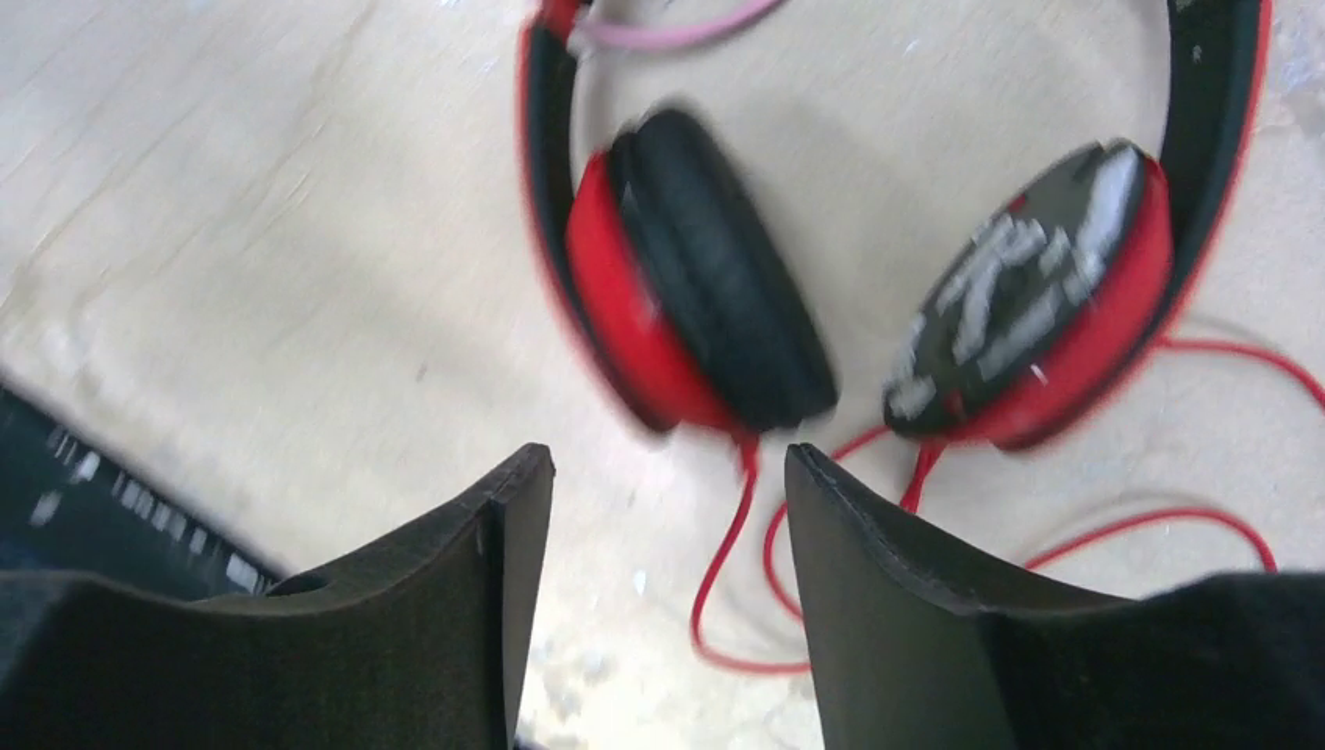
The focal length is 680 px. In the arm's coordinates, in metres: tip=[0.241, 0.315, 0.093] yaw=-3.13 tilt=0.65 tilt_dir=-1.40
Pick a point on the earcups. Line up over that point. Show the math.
Earcups: at (707, 317)
Going straight down, the gripper lands at: (674, 437)
Offset right in the picture: about 0.008 m
Offset up in the picture: about 0.031 m
Picture right, in the arm's axes = (cos(yaw), sin(yaw)) = (cos(-3.13), sin(-3.13)) = (-1.000, -0.012)
Picture up, in the arm's axes = (-sin(yaw), cos(yaw)) = (0.012, -1.000)
Move = offset right * picture right + offset up * picture up = 0.008 * (-1.000, -0.012) + 0.031 * (0.012, -1.000) = (-0.008, -0.031) m
Goal = tip + move = (0.241, 0.315) + (-0.008, -0.031) = (0.233, 0.284) m
Length of the move = sqrt((-0.008)^2 + (-0.031)^2) = 0.032 m
Lined up before the move (within 0.02 m)? 0.032 >= 0.02, so no
